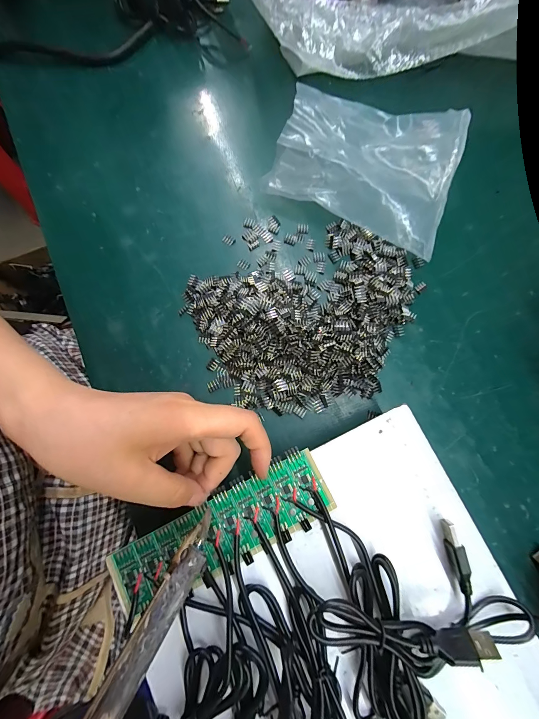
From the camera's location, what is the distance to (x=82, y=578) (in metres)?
0.261

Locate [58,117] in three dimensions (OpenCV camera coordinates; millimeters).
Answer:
(-197, -226, 277)

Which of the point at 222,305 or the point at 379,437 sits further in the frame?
the point at 222,305

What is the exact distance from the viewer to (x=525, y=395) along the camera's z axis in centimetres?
24.3

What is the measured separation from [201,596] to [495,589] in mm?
182

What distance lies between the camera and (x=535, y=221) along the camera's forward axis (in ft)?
0.905

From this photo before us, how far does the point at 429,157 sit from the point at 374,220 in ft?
0.193

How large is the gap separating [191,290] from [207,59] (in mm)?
256

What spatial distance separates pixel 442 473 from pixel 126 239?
1.001 ft

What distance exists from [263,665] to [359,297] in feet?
0.808

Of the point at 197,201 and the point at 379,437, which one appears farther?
the point at 197,201

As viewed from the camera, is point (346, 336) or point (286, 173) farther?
point (286, 173)

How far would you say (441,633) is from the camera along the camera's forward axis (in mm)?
162

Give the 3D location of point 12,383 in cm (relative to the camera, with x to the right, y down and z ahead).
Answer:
(-14.2, 1.3, 16.4)

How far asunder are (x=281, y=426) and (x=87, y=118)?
13.21 inches

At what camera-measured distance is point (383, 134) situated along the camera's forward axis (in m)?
0.267

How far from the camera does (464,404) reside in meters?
0.241

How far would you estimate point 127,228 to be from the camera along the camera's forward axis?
0.260 metres

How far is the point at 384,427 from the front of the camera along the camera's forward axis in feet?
0.667

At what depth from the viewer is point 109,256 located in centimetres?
25.6

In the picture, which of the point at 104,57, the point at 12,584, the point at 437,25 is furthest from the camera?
the point at 104,57

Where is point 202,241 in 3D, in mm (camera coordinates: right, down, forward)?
(-59, -104, 262)

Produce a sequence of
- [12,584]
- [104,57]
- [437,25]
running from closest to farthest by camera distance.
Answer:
[12,584] → [437,25] → [104,57]
